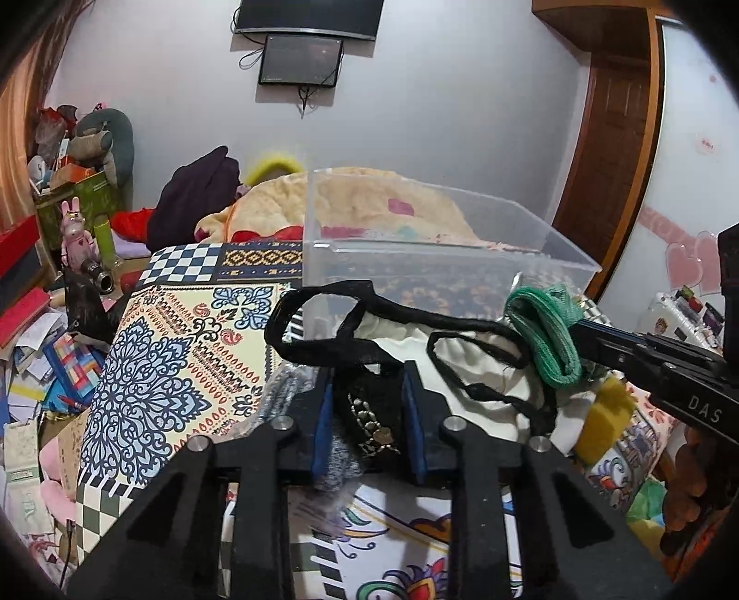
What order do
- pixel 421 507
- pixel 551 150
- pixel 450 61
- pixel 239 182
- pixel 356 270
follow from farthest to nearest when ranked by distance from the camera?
pixel 551 150, pixel 450 61, pixel 239 182, pixel 356 270, pixel 421 507

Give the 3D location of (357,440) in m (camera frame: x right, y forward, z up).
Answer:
(-0.005, 0.106, -0.058)

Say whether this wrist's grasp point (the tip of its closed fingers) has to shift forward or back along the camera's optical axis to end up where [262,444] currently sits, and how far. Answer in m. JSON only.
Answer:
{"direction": "back", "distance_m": 0.064}

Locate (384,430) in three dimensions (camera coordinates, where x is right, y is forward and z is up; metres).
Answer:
(0.006, 0.103, -0.052)

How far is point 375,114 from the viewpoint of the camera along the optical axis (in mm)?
1338

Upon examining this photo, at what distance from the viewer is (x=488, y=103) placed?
1397mm

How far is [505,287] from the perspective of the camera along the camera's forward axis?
7.34 inches

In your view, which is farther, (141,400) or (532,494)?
(141,400)

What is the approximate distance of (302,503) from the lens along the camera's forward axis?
103mm

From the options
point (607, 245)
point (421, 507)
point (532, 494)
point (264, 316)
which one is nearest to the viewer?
point (532, 494)

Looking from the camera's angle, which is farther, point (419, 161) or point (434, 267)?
point (419, 161)

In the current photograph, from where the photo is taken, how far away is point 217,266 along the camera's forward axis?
0.242 metres

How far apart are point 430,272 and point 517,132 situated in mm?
2060

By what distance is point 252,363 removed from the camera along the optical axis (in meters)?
0.165

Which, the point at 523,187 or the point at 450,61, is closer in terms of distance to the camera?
the point at 450,61

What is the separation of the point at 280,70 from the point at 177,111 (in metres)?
0.600

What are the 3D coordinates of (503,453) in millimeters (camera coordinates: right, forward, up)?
(37, 64, -43)

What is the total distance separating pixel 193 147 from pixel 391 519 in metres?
1.704

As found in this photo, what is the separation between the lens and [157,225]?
23.86 inches

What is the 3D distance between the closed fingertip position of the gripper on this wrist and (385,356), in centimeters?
2.4

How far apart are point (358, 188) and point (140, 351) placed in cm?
24.7

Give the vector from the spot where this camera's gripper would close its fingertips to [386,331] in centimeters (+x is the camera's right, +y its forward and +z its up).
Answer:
(0.9, 1.6, 1.7)

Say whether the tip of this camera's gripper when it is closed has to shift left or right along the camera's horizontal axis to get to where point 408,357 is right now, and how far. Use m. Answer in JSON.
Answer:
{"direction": "right", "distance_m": 0.019}

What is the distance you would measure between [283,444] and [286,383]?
68 mm

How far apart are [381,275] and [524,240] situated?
237mm

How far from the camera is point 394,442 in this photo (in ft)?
0.335

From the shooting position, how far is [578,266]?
19.0 cm
